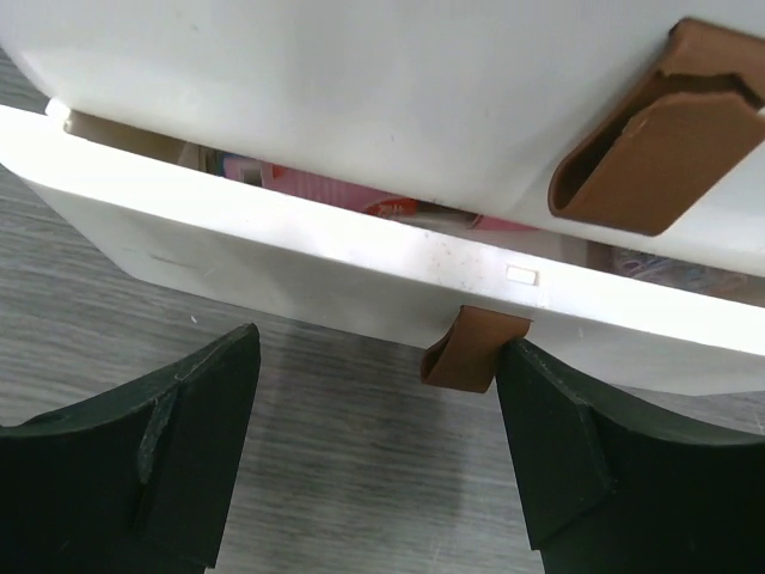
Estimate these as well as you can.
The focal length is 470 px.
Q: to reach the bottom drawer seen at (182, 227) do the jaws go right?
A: No
